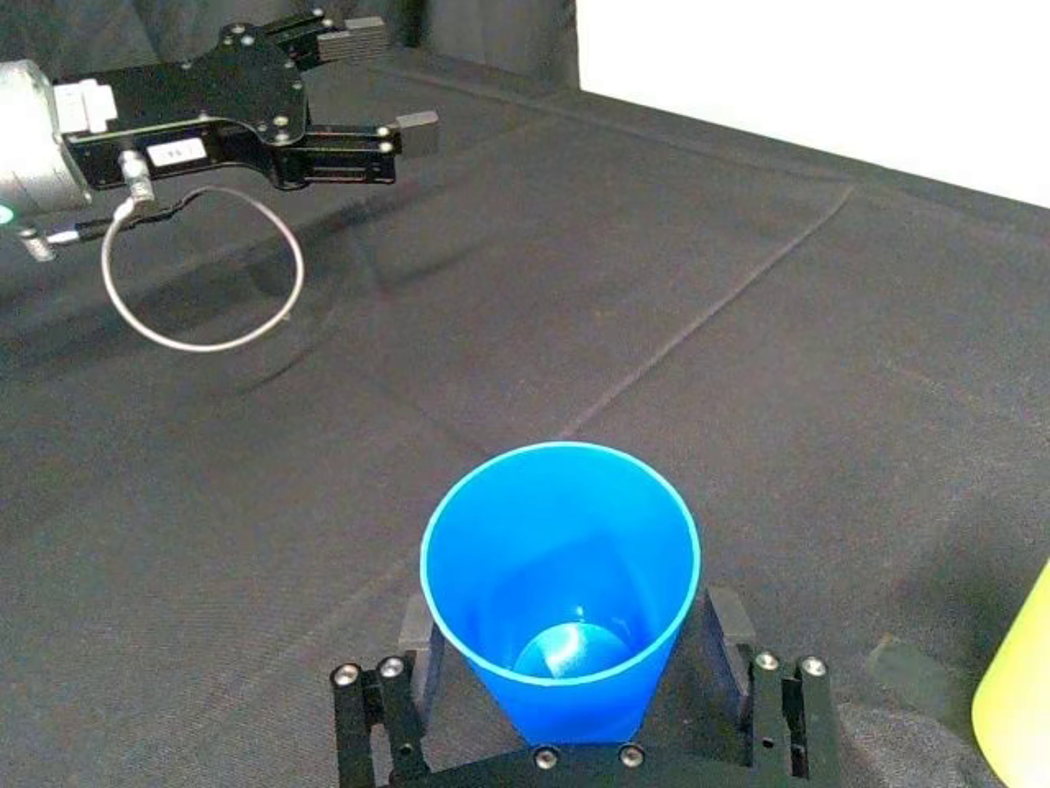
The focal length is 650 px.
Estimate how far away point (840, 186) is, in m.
0.417
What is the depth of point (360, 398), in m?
0.317
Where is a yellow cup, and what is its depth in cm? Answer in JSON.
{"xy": [1011, 701], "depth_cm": 16.2}
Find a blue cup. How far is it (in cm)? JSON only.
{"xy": [560, 562], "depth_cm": 19.7}
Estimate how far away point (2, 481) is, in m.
0.299
